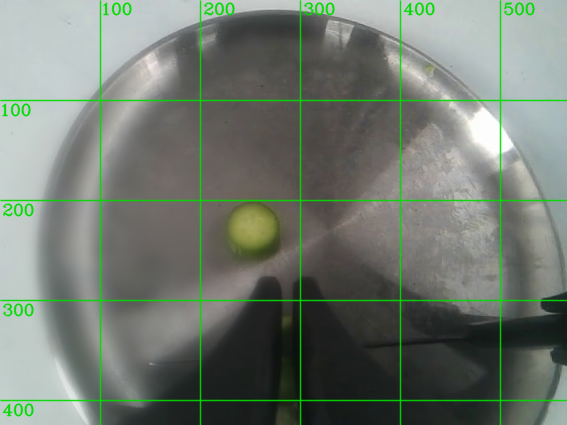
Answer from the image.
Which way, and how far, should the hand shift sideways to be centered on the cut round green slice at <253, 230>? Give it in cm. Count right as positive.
-1.5
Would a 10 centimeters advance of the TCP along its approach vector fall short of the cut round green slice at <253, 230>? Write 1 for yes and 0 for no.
0
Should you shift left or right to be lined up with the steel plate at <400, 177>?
right
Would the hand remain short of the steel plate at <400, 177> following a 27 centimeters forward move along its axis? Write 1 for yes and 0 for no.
0
